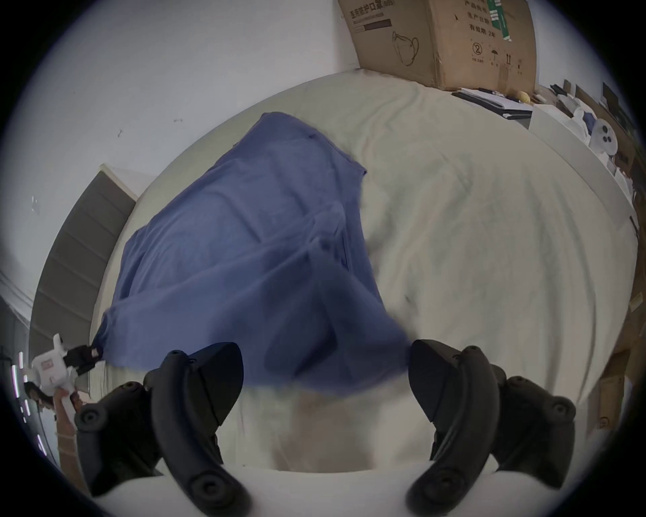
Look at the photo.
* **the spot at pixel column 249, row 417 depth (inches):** 4
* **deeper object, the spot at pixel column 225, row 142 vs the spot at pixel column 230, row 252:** spot at pixel column 225, row 142
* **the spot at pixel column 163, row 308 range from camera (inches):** 9
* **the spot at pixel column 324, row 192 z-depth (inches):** 8
